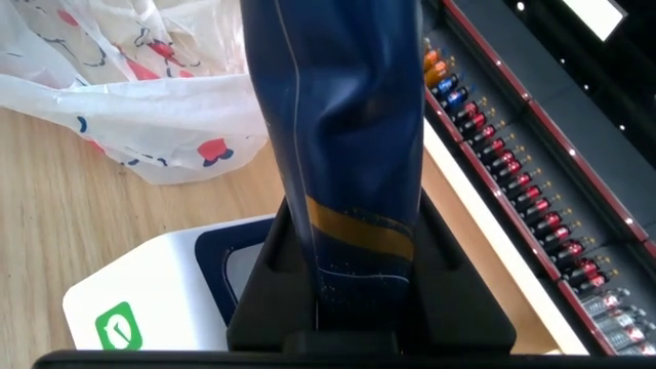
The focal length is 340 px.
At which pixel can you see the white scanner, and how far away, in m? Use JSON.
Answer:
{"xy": [165, 297], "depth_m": 0.111}

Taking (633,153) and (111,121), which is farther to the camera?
(633,153)

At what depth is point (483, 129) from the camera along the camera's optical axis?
1764mm

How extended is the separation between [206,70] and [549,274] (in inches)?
66.92

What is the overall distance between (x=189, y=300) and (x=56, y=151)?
12.4cm

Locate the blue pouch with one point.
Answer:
(343, 144)

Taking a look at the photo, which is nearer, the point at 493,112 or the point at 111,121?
the point at 111,121

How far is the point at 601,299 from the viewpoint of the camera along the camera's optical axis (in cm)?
142.5

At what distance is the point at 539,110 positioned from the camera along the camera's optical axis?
1651 millimetres

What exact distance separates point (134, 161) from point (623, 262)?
1928 mm

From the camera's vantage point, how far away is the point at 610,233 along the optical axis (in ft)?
4.93

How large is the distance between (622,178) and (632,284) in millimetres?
471

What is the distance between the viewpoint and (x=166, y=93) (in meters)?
0.15

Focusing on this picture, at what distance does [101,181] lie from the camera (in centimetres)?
18.3

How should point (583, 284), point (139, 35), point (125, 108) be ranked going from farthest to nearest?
point (583, 284)
point (139, 35)
point (125, 108)

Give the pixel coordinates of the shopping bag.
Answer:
(122, 81)

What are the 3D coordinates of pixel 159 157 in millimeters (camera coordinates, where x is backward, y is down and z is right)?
(-181, -14, -91)

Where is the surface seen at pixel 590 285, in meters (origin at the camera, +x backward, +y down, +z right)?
(-1.443, 0.446, 1.146)

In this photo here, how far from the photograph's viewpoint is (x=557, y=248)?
59.89 inches

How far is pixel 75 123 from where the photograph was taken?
0.14 metres
